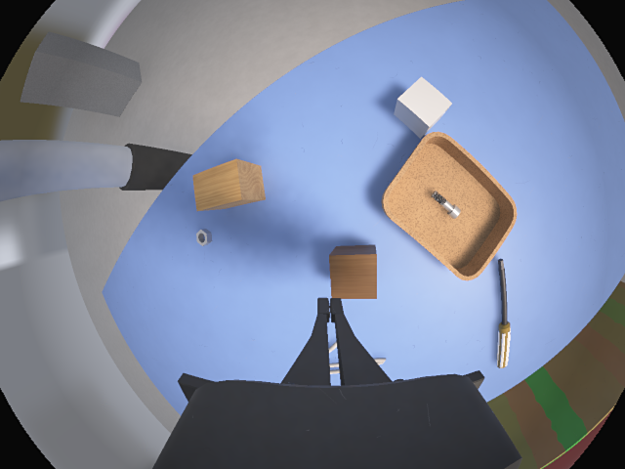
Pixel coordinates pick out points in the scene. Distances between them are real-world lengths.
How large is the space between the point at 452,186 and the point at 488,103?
117 mm

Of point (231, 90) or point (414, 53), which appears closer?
point (414, 53)

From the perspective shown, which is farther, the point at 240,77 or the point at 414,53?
the point at 240,77

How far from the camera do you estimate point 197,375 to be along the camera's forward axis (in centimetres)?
33.1

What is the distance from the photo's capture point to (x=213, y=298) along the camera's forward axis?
0.28 m

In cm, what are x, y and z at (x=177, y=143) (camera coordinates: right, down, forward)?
(-78.4, -52.9, 100.7)

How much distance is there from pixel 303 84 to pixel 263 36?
108.8cm

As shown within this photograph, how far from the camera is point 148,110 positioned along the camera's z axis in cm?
105.8

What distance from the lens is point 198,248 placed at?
271mm

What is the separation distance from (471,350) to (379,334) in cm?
13.0

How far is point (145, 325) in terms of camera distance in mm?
358

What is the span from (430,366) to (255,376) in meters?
0.26

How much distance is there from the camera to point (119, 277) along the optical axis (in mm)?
364

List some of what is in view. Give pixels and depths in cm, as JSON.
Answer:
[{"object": "bolt", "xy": [446, 205], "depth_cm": 17.4}, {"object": "nut", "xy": [201, 237], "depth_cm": 26.1}, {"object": "tray", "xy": [460, 189], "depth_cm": 17.6}, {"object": "screwdriver", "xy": [503, 324], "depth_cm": 16.9}, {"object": "block", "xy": [354, 272], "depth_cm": 17.8}, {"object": "cube", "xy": [421, 106], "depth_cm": 14.6}]

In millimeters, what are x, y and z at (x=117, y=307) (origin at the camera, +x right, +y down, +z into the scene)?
(-536, 200, 400)

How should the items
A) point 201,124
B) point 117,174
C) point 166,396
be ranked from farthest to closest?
point 201,124 > point 166,396 > point 117,174

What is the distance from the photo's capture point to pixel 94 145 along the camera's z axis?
193 mm

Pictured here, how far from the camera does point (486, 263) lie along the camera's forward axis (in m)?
0.15
